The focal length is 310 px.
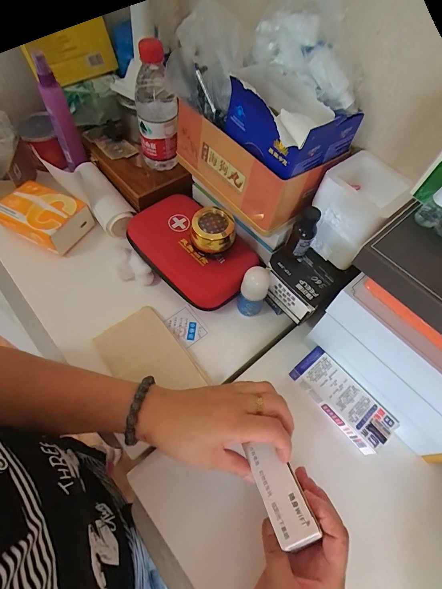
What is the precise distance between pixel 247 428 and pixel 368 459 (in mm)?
232

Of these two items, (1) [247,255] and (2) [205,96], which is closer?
(2) [205,96]

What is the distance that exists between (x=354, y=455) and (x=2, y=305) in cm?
90.3

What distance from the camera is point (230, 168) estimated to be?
1.309 feet

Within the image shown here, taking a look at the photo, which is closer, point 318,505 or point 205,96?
point 318,505

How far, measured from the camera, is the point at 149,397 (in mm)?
303

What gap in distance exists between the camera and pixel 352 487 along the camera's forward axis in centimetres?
39.4

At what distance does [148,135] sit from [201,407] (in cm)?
39.4

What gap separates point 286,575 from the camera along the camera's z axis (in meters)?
0.261

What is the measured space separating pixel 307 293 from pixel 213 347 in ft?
0.510

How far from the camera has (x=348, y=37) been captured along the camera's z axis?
1.012 ft

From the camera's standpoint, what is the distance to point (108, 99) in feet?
1.737

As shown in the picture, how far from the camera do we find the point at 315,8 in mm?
293

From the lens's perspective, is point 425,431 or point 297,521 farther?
point 425,431

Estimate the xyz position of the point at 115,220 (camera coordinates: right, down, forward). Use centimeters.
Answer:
(-16.8, -11.7, 48.9)

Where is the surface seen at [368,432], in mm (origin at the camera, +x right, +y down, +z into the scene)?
(179, 168, 373)

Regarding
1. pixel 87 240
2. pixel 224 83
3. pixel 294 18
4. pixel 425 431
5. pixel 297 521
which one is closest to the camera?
pixel 297 521

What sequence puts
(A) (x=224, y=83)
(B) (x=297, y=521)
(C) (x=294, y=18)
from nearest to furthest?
(B) (x=297, y=521) → (C) (x=294, y=18) → (A) (x=224, y=83)

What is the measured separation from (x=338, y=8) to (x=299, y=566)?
52.8 cm

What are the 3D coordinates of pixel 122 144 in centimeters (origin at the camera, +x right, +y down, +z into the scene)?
(-17.3, -26.5, 54.4)

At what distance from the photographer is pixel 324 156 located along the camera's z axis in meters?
0.361

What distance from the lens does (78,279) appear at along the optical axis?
18.75 inches

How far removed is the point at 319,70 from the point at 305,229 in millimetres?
163
